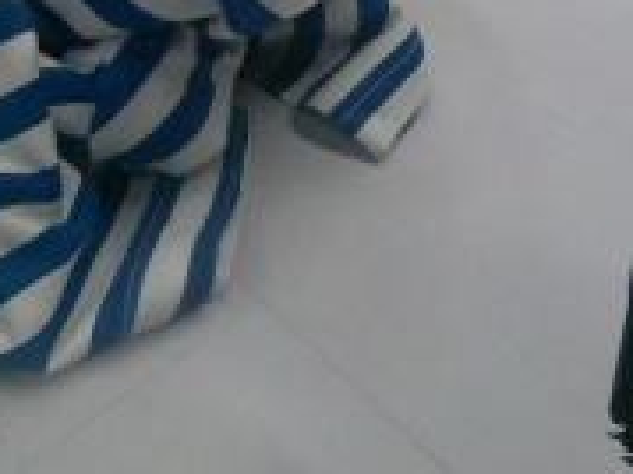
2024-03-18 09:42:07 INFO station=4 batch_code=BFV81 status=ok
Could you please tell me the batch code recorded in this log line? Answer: BFV81
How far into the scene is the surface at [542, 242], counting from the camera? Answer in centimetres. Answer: 20.8 cm
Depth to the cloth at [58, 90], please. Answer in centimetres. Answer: 17.1 cm
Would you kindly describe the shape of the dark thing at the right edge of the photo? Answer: The part in view is narrow and upright, with a jagged lower end.
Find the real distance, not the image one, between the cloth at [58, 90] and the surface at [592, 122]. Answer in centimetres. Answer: 15.7 cm
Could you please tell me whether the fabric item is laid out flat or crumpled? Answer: It is crumpled and bunched up.
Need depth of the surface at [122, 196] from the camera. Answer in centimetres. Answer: 19.7 cm
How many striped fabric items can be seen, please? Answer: Just one.
